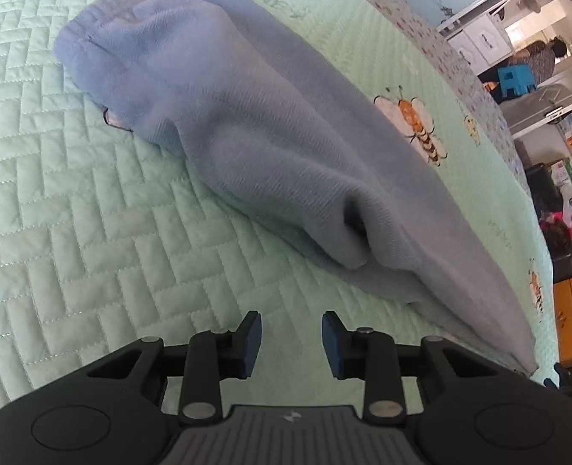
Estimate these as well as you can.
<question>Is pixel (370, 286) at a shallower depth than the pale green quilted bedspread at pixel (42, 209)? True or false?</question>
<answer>False</answer>
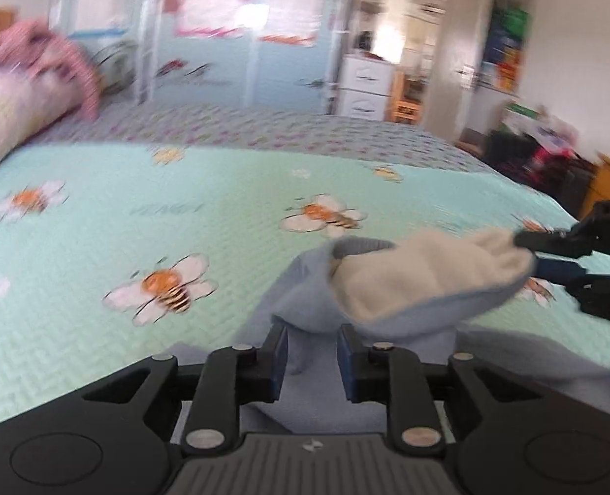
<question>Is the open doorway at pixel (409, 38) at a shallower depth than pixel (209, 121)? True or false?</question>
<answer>False</answer>
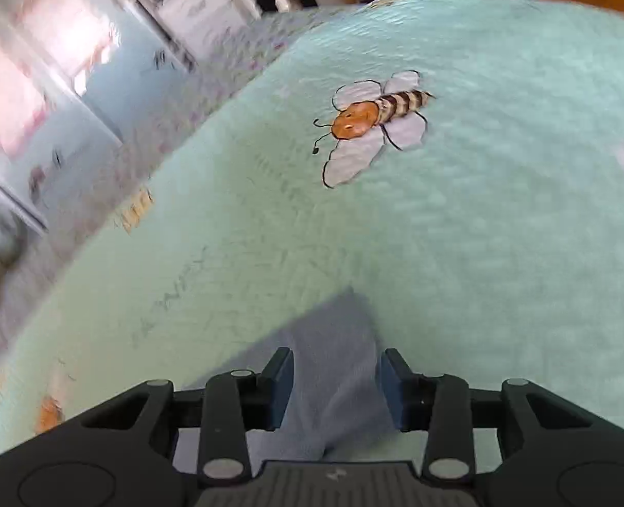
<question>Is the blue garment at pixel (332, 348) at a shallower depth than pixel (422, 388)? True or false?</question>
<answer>False</answer>
